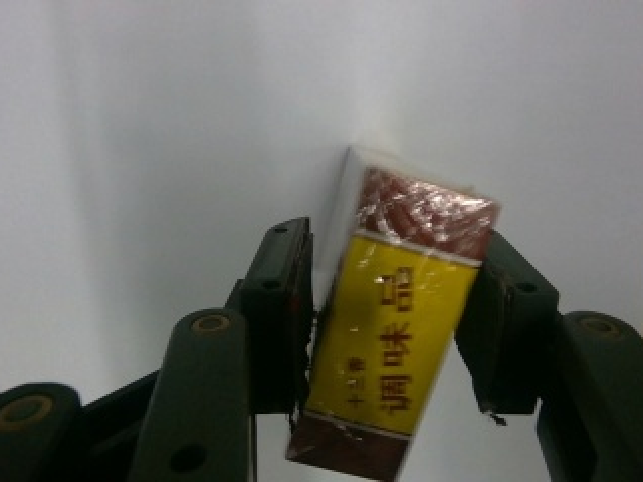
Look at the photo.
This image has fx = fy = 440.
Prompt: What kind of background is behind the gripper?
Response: A plain white surface

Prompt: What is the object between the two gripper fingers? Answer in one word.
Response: Box

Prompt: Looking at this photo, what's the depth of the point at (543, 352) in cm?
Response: 7.5 cm

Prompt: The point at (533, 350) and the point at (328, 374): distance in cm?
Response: 3.8 cm

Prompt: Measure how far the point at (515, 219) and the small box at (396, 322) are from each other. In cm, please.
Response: 12.8 cm

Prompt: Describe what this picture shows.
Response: A dark robotic gripper holds a small yellow and brown box with Chinese writing on it in front of a plain white surface.

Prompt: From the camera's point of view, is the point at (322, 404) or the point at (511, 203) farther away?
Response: the point at (511, 203)

